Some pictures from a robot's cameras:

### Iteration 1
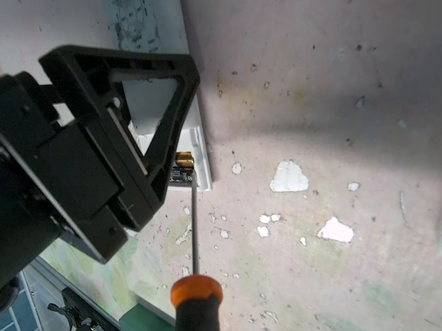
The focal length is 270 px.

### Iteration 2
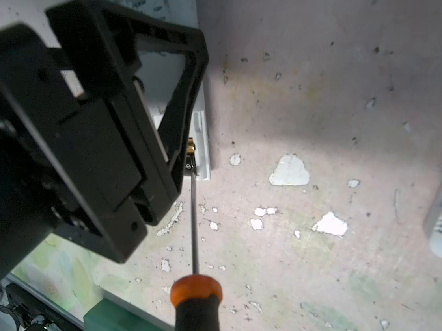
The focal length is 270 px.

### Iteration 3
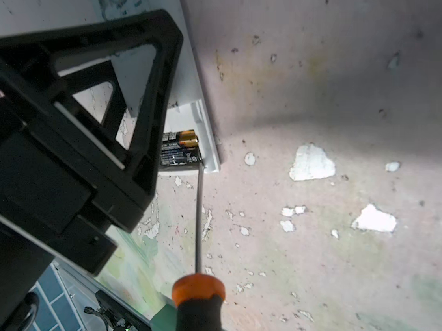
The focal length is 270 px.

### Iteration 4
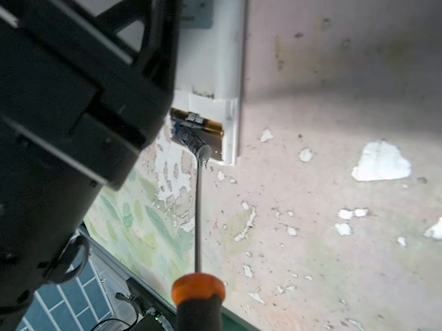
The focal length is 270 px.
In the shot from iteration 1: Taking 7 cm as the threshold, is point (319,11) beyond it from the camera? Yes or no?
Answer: yes
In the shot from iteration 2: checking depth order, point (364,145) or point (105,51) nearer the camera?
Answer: point (105,51)
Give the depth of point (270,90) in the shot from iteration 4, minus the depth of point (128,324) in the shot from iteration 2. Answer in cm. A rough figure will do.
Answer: -10 cm
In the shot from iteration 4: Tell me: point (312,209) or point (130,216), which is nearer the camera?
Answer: point (312,209)
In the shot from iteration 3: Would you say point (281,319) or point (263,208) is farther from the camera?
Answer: point (281,319)
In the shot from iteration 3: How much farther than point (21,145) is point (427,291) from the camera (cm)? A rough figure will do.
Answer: 5 cm
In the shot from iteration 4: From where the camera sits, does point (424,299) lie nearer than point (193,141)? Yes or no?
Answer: yes
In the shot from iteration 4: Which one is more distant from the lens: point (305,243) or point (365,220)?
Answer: point (305,243)
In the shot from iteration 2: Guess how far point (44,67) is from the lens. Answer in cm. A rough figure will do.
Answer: 6 cm
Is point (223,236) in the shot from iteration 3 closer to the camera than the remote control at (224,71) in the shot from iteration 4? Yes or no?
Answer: no
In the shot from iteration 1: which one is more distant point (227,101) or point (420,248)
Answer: point (227,101)
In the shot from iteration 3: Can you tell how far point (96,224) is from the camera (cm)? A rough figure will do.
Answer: 8 cm
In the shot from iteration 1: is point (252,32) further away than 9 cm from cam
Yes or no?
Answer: yes
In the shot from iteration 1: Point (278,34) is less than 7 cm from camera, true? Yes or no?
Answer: no
